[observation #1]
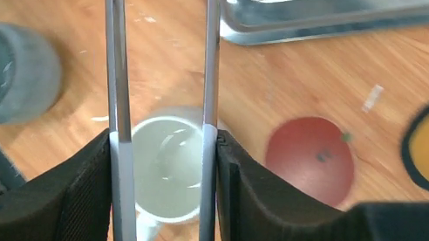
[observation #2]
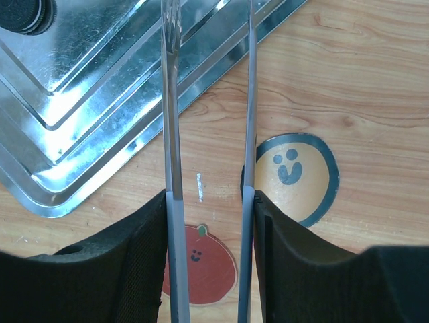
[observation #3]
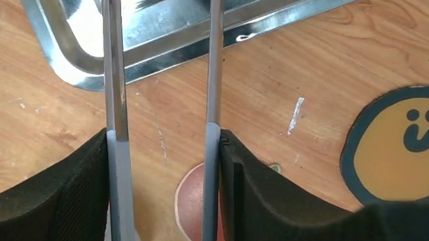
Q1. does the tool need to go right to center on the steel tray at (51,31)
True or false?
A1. false

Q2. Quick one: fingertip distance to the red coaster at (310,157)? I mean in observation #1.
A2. The red coaster at (310,157) lies roughly 227 millimeters from the fingertips.

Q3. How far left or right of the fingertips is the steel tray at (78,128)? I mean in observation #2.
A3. The horizontal offset in the image from the tool tip to the steel tray at (78,128) is 125 millimeters to the left.

